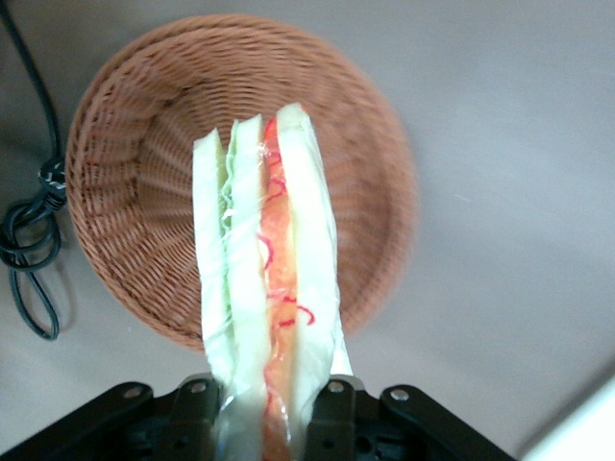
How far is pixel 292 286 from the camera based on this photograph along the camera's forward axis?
119 mm

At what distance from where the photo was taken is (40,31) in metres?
0.32

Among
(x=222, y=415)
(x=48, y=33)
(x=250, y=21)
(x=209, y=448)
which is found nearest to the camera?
(x=209, y=448)

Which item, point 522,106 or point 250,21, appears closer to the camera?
point 250,21

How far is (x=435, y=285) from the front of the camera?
1.208 feet

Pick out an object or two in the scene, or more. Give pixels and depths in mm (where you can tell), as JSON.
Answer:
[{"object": "black cable", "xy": [30, 239]}, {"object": "sandwich", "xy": [264, 279], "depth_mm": 120}, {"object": "round reddish-brown wicker basket", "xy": [124, 192], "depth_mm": 345}]

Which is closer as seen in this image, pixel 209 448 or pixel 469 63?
pixel 209 448

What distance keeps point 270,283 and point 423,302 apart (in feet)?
0.95

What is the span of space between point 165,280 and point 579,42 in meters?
0.41

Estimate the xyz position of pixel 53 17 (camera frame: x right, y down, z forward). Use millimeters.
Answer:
(-220, -187, 319)

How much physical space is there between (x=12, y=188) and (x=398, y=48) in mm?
397

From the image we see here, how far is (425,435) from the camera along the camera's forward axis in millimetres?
93

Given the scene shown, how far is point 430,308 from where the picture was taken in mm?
378

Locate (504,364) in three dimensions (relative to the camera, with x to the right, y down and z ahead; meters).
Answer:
(0.206, 0.136, 0.391)

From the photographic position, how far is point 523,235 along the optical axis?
342mm

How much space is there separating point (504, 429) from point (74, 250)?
1.692 feet

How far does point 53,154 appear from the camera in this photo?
35.3cm

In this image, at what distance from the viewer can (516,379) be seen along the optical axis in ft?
1.30
